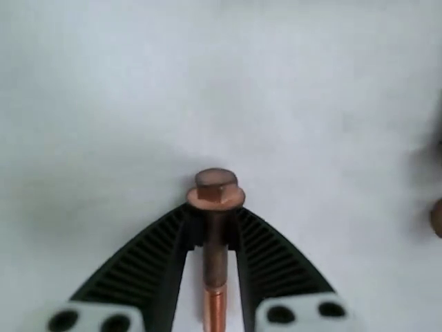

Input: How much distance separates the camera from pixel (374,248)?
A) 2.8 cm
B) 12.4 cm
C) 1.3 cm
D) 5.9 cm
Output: B
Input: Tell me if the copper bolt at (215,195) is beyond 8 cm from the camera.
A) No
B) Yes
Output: B
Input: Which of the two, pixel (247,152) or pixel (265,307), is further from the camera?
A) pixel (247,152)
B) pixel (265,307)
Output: A
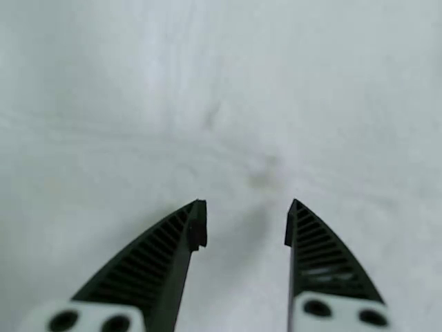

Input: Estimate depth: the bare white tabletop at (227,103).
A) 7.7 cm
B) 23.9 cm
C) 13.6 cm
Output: C
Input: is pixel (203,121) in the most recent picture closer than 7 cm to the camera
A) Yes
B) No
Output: B
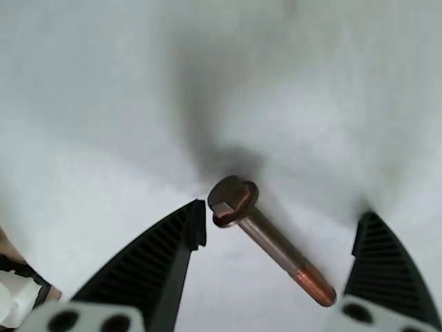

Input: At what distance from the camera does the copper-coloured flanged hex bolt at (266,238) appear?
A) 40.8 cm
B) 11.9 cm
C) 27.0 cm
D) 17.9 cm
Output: B
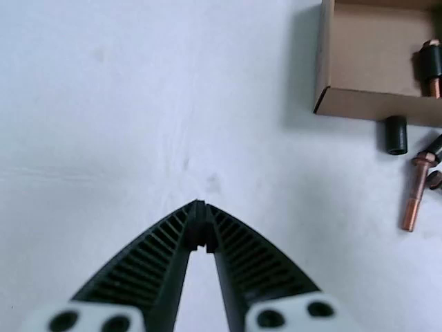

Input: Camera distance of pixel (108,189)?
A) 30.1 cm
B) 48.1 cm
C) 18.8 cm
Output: A
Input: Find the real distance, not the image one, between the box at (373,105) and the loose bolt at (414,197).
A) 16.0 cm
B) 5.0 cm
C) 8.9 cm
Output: C
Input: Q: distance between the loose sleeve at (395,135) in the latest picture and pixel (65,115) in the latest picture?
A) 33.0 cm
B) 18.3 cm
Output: A
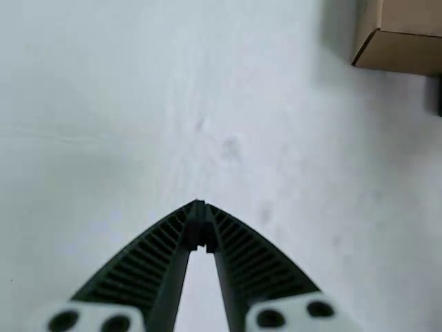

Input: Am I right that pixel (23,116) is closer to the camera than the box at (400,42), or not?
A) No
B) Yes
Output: A
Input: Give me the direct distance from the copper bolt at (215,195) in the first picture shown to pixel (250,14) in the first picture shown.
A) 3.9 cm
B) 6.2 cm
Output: B
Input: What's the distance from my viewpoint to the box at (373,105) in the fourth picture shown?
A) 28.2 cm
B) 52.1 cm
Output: A
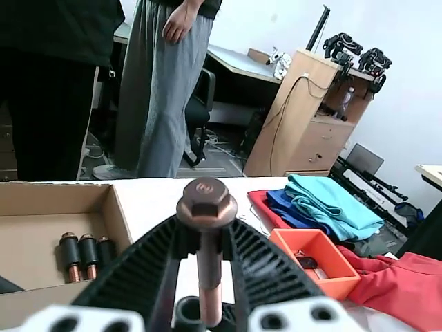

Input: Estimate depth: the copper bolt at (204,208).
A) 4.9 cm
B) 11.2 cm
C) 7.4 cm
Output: B
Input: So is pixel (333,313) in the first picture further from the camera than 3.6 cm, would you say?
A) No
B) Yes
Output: B
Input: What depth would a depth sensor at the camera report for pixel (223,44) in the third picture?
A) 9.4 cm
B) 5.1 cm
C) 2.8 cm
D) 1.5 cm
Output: A
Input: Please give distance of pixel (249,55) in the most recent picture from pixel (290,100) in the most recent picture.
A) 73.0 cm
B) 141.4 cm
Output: A
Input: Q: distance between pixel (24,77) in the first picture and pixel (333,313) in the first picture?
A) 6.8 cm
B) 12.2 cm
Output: B
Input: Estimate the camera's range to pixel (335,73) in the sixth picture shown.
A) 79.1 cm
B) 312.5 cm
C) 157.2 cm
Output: C
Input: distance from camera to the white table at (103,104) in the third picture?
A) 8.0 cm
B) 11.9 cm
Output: B
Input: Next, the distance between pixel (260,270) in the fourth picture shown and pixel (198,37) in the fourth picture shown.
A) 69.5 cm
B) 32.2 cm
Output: B
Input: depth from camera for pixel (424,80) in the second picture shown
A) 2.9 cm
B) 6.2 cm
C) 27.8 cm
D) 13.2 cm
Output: D
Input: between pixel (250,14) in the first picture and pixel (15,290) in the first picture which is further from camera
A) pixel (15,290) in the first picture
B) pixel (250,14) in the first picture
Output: A
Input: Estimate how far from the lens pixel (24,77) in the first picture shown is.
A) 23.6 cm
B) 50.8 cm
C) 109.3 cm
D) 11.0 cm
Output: D
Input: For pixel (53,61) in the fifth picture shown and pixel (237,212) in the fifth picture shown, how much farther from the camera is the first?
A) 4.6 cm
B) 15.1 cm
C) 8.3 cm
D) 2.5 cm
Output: A
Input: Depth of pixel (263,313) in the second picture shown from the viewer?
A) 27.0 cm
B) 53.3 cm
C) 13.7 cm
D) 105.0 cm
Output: C
